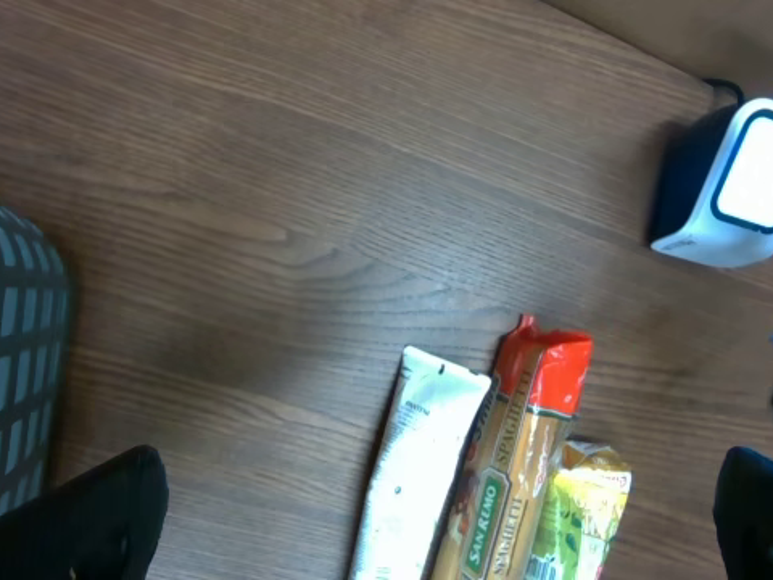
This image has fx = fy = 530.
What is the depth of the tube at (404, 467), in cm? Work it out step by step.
Actual size ≈ 5.7 cm
Endpoints: (378, 461), (451, 480)
Size in pixels = √((451 − 378)² + (480 − 461)²) = 75 px
Distance = focal length × actual size / size in pixels = 530 × 5.7 / 75 = 40.3 cm
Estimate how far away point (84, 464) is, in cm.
35.9
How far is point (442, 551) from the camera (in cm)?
39.7
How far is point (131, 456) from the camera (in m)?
0.089
